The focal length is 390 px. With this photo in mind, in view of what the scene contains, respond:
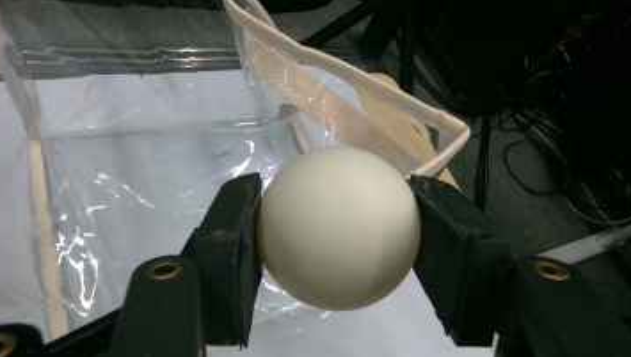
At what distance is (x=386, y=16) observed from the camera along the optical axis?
1.357 m

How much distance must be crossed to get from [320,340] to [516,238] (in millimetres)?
1191

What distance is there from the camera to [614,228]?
1.430 meters

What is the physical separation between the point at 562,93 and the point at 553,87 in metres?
0.052

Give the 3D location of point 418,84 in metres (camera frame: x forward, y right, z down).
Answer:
(1.549, 0.408, -0.374)

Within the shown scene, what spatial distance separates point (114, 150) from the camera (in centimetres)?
34.0

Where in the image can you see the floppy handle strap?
[345, 86]

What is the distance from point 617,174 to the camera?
1576mm

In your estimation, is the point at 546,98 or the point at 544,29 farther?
the point at 546,98

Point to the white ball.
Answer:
(336, 228)

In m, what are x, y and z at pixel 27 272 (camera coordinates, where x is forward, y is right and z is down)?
(0.270, -0.208, 0.068)

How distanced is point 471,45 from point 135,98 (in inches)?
53.78

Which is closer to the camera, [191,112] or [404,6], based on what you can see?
[191,112]

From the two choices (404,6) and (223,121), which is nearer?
(223,121)

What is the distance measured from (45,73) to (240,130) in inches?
7.38

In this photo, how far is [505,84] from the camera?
1509 mm

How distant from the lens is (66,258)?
28.1 centimetres

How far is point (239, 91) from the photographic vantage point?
421 mm

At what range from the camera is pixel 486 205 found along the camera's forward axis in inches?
52.73
